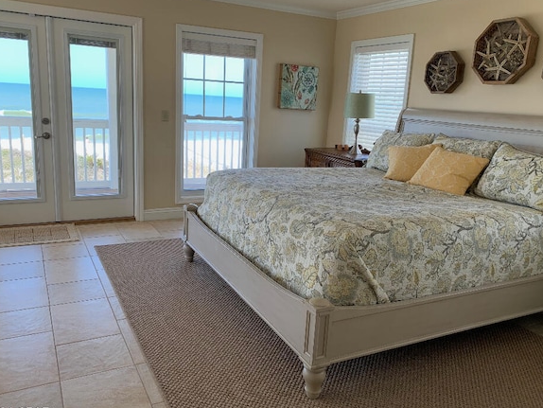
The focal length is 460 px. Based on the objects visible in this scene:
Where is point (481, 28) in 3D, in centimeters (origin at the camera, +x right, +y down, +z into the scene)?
(175, -146, 382)

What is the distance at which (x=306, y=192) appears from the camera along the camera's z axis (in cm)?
291

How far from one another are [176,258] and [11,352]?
1.62 metres

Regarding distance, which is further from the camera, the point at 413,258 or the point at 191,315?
the point at 191,315

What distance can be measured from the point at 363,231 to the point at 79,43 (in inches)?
142

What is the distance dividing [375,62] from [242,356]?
3688 millimetres

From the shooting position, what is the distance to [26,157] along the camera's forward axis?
448 cm

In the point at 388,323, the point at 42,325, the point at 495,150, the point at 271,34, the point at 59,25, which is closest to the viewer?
the point at 388,323

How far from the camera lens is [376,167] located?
4.14 meters

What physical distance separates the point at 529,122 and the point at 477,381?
6.60ft

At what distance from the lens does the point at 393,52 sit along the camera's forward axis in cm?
476

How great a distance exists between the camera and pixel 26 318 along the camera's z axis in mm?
2803

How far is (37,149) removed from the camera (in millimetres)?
4474

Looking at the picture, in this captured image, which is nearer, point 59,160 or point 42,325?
point 42,325

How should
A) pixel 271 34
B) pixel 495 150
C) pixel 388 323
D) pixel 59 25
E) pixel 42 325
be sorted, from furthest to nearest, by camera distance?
pixel 271 34 → pixel 59 25 → pixel 495 150 → pixel 42 325 → pixel 388 323

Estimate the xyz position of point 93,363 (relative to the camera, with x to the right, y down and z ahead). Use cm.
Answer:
(-92, 82, 238)

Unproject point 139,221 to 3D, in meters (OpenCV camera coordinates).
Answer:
(-1.43, 0.18, 4.99)

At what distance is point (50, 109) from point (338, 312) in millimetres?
3653

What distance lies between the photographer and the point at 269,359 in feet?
8.26

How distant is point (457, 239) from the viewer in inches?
94.5

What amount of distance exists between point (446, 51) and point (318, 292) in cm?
293

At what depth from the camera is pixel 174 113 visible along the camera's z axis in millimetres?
4922
